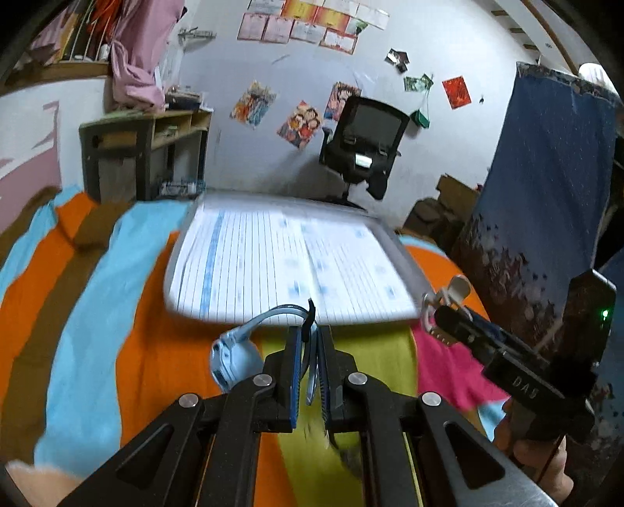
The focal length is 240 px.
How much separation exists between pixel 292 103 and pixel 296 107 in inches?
2.19

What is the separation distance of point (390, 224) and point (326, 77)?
1.635 meters

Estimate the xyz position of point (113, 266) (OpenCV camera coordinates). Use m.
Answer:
(-0.334, -0.008, 0.313)

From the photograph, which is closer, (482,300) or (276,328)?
(276,328)

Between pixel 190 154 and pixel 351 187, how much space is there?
59.08 inches

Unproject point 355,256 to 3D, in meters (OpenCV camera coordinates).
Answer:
(0.075, -0.024, 0.381)

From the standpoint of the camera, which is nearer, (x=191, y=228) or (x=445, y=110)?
(x=191, y=228)

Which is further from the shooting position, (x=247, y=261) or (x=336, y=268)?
(x=336, y=268)

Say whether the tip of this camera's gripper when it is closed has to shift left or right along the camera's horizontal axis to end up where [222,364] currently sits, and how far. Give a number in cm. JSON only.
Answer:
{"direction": "left", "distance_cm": 4.5}

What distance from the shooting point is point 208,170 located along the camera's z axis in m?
1.845

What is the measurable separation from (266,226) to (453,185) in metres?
1.539

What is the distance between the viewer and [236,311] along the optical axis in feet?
0.816

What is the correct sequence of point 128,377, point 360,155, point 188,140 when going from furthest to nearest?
1. point 188,140
2. point 360,155
3. point 128,377

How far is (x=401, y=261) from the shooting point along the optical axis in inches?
15.33

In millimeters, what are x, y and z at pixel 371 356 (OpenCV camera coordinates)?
(79, 106, 282)

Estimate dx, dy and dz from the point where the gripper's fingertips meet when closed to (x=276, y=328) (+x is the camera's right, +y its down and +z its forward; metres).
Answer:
(-0.034, 0.026, 0.120)

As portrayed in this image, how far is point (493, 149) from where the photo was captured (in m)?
1.962

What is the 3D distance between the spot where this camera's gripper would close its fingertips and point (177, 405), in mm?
82

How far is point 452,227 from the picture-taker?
122.3 centimetres

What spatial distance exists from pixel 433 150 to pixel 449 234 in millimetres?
1321

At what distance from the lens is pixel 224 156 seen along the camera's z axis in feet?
5.931

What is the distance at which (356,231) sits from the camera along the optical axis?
441mm

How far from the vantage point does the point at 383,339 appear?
29.6 centimetres

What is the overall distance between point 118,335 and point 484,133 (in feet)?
10.604

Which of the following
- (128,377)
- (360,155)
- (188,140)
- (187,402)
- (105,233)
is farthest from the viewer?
(188,140)

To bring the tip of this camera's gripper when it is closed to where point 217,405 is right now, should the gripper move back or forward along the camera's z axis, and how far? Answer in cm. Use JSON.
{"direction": "back", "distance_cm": 6.1}

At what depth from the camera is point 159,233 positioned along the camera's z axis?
42.5 cm
